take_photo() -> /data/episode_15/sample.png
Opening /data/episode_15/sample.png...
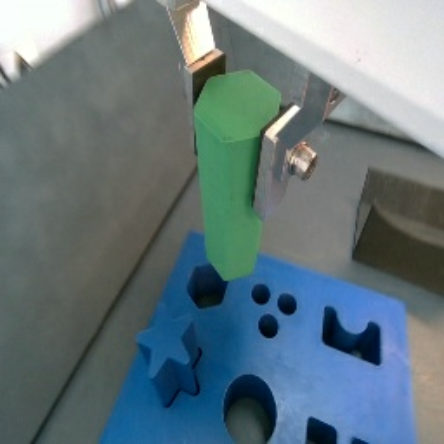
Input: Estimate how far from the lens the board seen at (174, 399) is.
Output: about 22.5cm
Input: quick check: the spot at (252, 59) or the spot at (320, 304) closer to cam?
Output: the spot at (320, 304)
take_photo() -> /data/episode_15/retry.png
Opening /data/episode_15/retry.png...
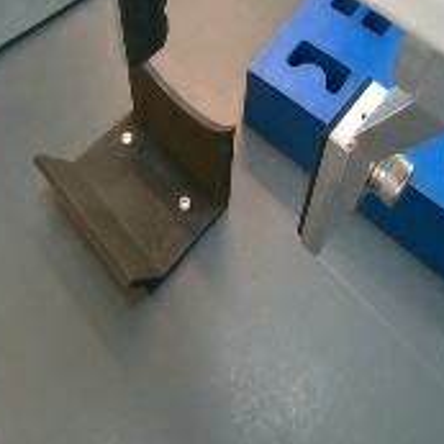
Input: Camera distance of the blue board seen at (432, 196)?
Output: about 29.7cm
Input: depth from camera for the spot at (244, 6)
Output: about 46.2cm
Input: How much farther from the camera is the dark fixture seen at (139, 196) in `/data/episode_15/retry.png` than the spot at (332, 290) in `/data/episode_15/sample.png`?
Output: 6.6cm
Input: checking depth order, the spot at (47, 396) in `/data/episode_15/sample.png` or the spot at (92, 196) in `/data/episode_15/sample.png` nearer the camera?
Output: the spot at (47, 396) in `/data/episode_15/sample.png`
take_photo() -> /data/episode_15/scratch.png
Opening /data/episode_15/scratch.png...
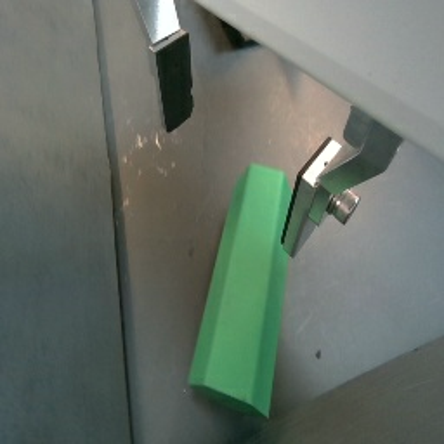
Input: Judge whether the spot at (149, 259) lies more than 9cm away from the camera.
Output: yes
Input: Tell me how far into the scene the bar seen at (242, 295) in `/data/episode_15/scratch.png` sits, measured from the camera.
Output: about 13.5cm
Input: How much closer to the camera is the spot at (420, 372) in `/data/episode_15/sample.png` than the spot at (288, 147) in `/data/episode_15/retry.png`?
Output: 9.0cm
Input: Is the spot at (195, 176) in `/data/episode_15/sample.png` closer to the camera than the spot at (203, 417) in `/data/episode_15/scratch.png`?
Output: no
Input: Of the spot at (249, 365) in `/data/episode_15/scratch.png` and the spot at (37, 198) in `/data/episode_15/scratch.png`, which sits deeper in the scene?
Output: the spot at (37, 198) in `/data/episode_15/scratch.png`
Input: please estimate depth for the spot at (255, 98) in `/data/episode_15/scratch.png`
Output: about 25.1cm
